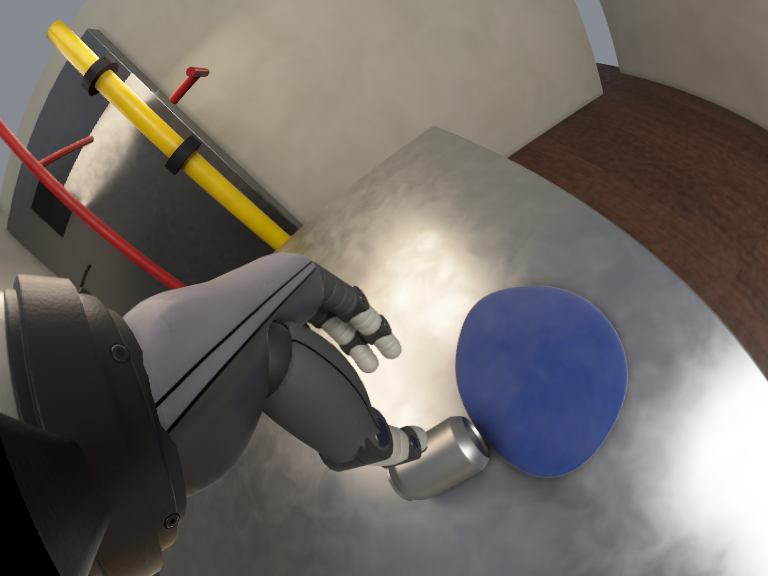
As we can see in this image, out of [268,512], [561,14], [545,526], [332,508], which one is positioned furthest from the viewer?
[561,14]

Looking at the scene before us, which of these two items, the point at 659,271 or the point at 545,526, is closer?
the point at 545,526

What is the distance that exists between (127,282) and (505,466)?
2.304m

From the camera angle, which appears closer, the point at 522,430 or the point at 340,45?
the point at 522,430

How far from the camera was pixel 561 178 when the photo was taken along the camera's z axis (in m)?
1.499

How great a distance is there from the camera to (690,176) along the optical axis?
0.926 m

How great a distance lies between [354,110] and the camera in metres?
1.458

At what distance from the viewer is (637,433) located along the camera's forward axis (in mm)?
197

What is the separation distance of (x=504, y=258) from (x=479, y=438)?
0.260 m

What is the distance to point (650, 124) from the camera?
1.231 metres

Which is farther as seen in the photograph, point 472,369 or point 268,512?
point 268,512

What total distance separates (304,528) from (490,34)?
2291 mm

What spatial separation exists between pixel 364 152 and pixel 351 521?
173.8cm

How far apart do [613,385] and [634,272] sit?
16.1cm

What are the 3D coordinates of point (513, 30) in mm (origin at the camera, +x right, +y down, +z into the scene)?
(834, -1658, 1264)

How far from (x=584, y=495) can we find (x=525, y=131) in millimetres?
2231

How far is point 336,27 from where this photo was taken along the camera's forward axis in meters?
1.117

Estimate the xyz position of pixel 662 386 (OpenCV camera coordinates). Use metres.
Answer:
(0.294, 0.104, 0.202)

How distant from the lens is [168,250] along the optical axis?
1.509m

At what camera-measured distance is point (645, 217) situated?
41.19 inches

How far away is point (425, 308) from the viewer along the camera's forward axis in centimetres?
45.6

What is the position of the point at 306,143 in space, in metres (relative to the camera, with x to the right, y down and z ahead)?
(-0.440, -0.821, 1.509)

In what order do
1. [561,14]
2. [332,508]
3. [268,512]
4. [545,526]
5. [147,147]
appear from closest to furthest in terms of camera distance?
1. [545,526]
2. [332,508]
3. [268,512]
4. [147,147]
5. [561,14]
